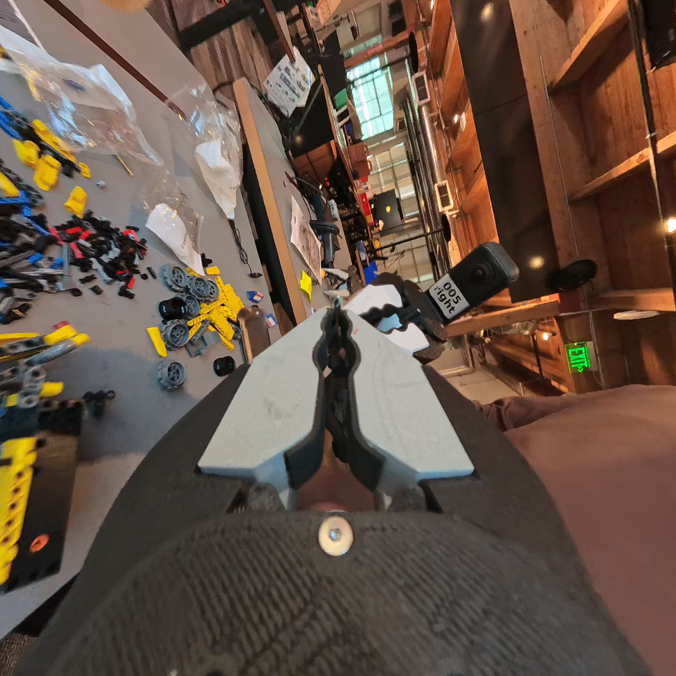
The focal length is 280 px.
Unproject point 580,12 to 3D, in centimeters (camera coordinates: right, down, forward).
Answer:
(251.8, -338.0, 294.2)

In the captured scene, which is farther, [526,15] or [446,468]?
[526,15]

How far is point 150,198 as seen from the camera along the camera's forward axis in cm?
39.1

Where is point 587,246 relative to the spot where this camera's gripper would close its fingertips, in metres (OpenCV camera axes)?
(2.974, -1.077, 3.224)

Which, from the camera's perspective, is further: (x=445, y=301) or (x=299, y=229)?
(x=299, y=229)

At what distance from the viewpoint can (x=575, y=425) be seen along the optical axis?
30.5 cm

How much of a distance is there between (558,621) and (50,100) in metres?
0.464

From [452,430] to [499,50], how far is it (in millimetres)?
5036

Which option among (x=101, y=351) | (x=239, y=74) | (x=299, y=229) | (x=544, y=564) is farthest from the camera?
(x=239, y=74)

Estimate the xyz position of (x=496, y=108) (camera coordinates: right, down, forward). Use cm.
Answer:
(190.6, -274.6, 340.1)

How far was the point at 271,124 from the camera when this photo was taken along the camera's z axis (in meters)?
0.799

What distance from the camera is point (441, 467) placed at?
0.065 metres

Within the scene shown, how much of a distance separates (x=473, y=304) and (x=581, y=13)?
489.5 cm

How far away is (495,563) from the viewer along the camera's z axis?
0.046 m

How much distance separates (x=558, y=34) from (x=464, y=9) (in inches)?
43.10

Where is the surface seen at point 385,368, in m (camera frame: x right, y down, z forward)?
(0.015, 0.010, 0.093)

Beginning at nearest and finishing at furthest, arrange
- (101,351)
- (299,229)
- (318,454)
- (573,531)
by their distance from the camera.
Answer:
(318,454), (573,531), (101,351), (299,229)

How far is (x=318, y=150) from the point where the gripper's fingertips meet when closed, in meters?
3.688

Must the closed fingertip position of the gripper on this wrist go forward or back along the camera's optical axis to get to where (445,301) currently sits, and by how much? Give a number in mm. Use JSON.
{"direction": "forward", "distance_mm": 143}

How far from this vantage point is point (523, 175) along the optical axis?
3.458 m

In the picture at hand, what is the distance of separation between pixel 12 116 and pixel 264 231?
51.0 cm

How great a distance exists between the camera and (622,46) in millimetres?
2581

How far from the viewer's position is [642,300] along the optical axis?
2.700 metres

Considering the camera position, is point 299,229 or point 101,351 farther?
point 299,229

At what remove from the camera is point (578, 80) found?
3148 mm

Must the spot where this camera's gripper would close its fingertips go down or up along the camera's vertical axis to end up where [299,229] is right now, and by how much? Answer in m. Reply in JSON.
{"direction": "up", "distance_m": 0.274}

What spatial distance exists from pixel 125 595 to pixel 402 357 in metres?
0.085
